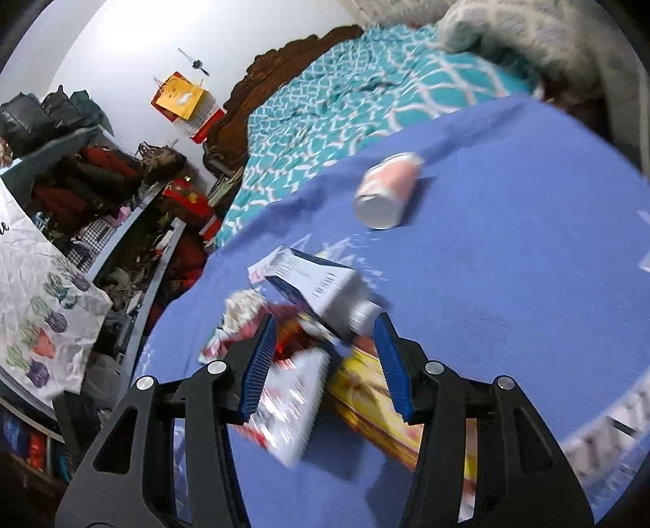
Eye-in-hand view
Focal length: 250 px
[INFO] depth margin the surface at (316,64) over the surface at (310,329): 1249 millimeters
[INFO] the surface at (182,306) camera distance: 578 millimeters
[INFO] straight-line distance the surface at (316,64) to the surface at (384,148): 1701 millimeters
[INFO] farther from lens, the surface at (231,215) or the surface at (403,167): the surface at (231,215)
[INFO] d_depth(the surface at (384,148), the surface at (366,353)): 178 millimeters
[INFO] estimated 3D distance, the surface at (231,215) to the surface at (310,329): 640 millimeters
[INFO] measured distance the surface at (366,353) to the surface at (403,167): 193 millimeters
